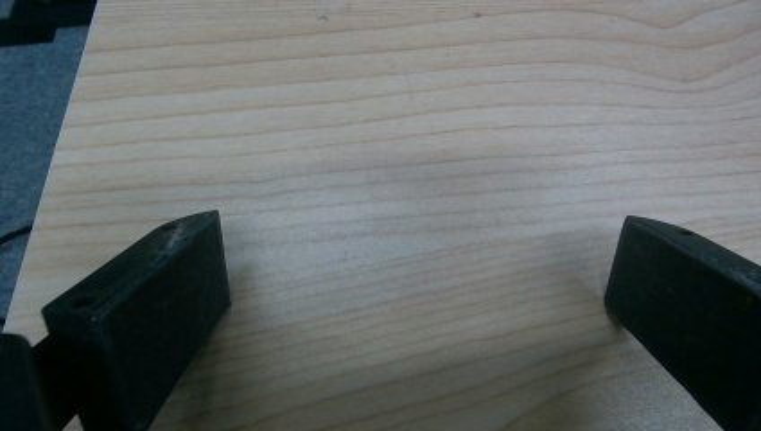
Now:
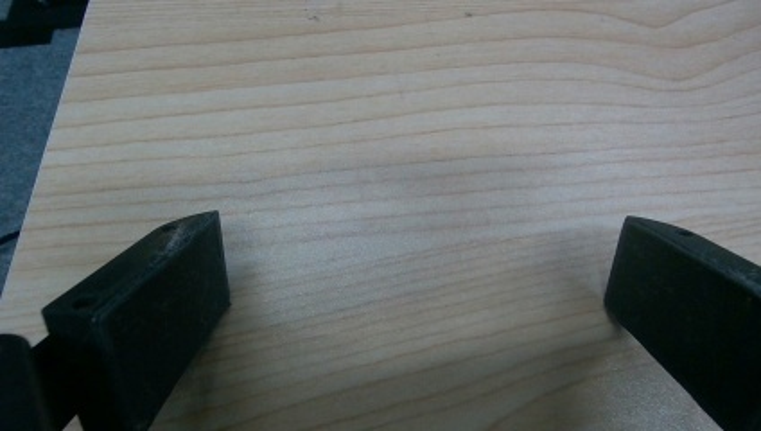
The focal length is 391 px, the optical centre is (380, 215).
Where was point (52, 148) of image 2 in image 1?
[62, 147]
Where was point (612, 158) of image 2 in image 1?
[623, 159]
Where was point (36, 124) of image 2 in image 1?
[38, 123]
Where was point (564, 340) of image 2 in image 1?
[576, 341]
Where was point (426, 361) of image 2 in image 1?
[438, 362]
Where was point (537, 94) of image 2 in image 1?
[547, 94]
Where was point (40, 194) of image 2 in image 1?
[51, 193]
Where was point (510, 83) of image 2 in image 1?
[520, 84]
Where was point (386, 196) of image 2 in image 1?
[397, 197]
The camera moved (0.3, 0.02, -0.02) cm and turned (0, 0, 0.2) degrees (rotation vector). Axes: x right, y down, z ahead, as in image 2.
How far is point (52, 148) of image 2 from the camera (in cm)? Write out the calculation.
Same point in image 1: (62, 147)
Lens distortion: small
Without the rotation = (62, 147) rotated by (0, 0, -0.2) degrees = (62, 148)
Parallax in x = 62 − 52 = 10 px
Pixels from centre = 62 − 380 = -318 px
Depth = (focal length × move right − pixels from centre × move ahead) ÷ parallax = (391 × 0.3 − (-318) × (-0.02)) ÷ 10 = (117.3 − 6.36) ÷ 10 = 110.94 ÷ 10 = 11.1 cm
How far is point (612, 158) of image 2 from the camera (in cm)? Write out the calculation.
Same point in image 1: (623, 159)
Lens distortion: small
Without the rotation = (623, 159) rotated by (0, 0, -0.2) degrees = (623, 158)
Parallax in x = 623 − 612 = 11 px
Pixels from centre = 623 − 380 = 243 px
Depth = (focal length × move right − pixels from centre × move ahead) ÷ parallax = (391 × 0.3 − 243 × (-0.02)) ÷ 11 = (117.3 − (-4.86)) ÷ 11 = 122.16 ÷ 11 = 11.1 cm
